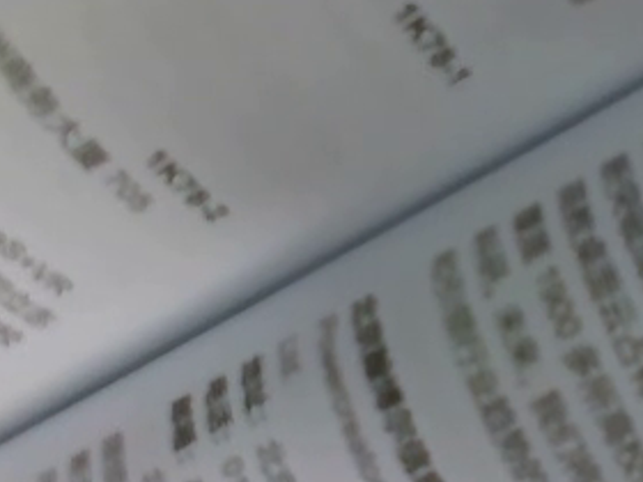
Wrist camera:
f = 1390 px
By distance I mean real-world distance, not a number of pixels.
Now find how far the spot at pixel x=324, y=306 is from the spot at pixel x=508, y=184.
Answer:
2.1 cm
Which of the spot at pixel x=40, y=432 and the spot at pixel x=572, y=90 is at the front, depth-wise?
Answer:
the spot at pixel x=572, y=90
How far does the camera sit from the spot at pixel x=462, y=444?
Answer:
12.4 cm
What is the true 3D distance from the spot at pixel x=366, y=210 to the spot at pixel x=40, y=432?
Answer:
4.4 cm
